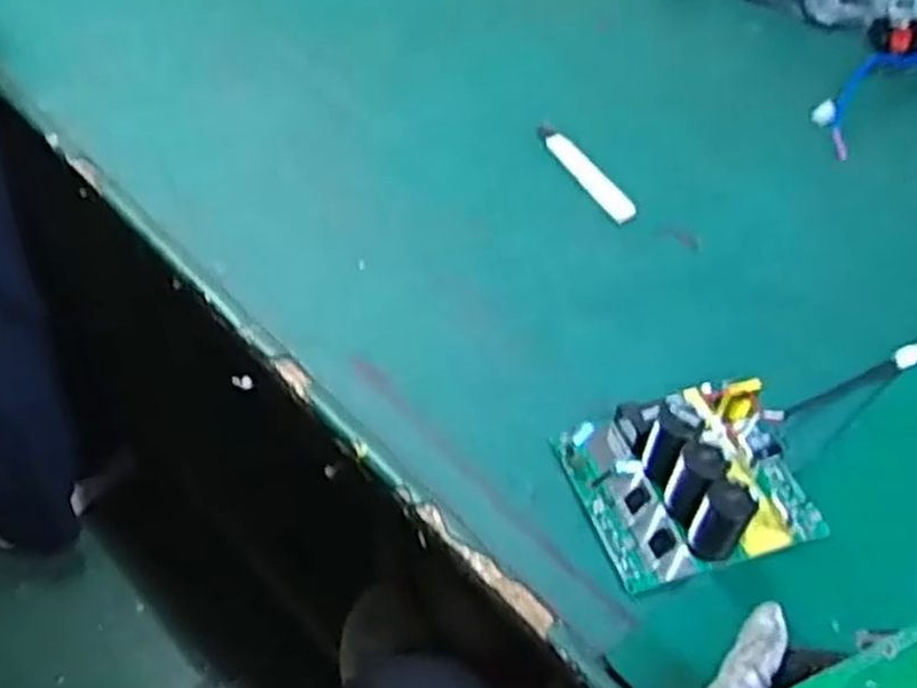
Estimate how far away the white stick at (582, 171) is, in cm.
76.8
